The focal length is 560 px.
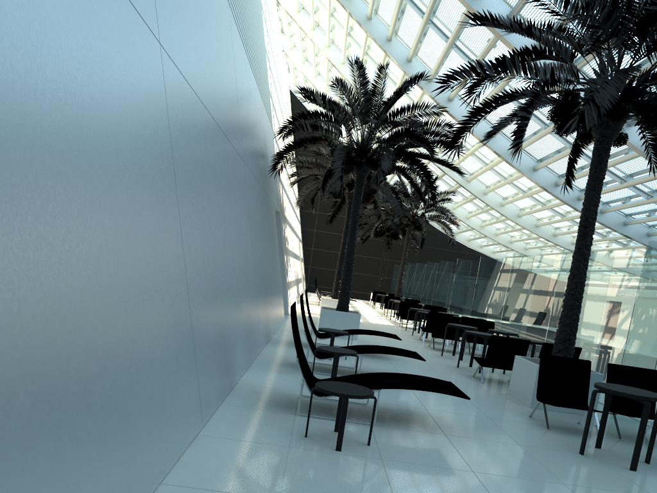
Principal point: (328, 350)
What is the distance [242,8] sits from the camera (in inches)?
452

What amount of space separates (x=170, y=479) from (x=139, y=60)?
2.99 metres

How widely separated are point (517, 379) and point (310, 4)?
1990 cm

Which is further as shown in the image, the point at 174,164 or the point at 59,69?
the point at 174,164

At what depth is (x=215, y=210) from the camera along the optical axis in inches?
257

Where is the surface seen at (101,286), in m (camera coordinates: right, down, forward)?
(-1.22, -0.34, 3.01)

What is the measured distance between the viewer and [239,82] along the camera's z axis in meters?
9.88

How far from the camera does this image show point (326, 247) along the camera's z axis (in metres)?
38.4

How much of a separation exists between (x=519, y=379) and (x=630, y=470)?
3263 mm

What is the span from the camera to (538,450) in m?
5.99

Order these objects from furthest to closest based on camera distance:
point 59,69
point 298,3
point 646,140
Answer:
point 298,3
point 646,140
point 59,69

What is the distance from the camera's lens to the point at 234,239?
785 cm

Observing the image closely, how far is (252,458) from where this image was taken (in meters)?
4.48

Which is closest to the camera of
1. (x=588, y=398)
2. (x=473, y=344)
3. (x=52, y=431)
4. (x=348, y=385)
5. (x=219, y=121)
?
(x=52, y=431)

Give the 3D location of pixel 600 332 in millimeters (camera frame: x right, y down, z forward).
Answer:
(4847, -328, 9956)

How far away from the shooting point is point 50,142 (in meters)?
2.55

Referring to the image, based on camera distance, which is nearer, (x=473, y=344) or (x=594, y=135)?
(x=594, y=135)

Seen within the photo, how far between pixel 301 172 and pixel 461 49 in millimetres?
5959

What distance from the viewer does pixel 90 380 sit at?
9.12 feet

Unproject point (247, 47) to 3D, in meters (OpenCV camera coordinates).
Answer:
(-1.72, -6.46, 11.92)

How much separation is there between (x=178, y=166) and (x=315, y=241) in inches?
1336

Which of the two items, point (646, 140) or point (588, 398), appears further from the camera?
point (646, 140)

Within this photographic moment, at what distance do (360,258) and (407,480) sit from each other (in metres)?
34.9
